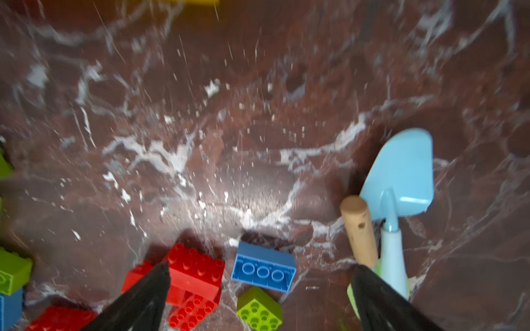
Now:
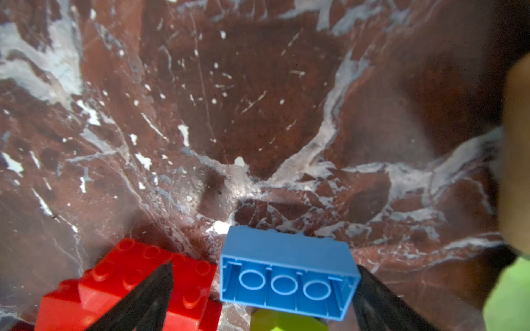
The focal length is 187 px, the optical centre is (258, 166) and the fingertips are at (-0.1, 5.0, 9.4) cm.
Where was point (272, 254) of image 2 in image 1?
[260, 255]
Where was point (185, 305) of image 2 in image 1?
[212, 279]
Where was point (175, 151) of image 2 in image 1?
[219, 203]
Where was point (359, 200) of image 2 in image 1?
[300, 235]
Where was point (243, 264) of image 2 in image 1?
[244, 261]
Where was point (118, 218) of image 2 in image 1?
[175, 231]
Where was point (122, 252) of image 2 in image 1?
[178, 250]
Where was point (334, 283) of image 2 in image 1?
[285, 273]
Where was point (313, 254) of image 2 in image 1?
[278, 257]
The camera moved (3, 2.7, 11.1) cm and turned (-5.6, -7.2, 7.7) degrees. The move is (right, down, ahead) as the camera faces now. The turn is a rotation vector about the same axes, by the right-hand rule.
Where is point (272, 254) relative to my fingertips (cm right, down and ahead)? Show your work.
Match in image 1: (260, 255)
Lens distortion: small, but non-square pixels can throw off triangulation
Depth by eye ≈ 9.0 cm
Right of the camera ≈ 0.7 cm
Down from the camera ≈ 3.9 cm
From the fingertips = (right, down, depth) - fingertips = (0.7, 3.9, 9.0) - (-0.1, 5.0, 9.4) = (0.8, -1.1, -0.4) cm
Between the fingers? maybe
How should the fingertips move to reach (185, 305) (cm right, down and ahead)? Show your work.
Match in image 1: (212, 279)
Lens distortion: small
With the camera's turn undone = (212, 279) rotated by (5.6, 7.2, -7.7) degrees = (251, 257)
Disparity in x = 251 - 185 = 66 px
Pixels from centre = 251 - 258 = -7 px
Depth = (focal length · move right - pixels from centre · move ahead) / disparity = (187 · 3 - (-7) · 11.1) / 66 = (561 - (-77.7)) / 66 = 638.7 / 66 = 9.7 cm
Right of the camera ≈ -3.8 cm
Down from the camera ≈ 6.7 cm
From the fingertips = (right, down, depth) - fingertips = (-3.8, 6.7, 9.7) - (-0.1, 5.0, 9.4) = (-3.7, 1.7, 0.3) cm
Between the fingers? maybe
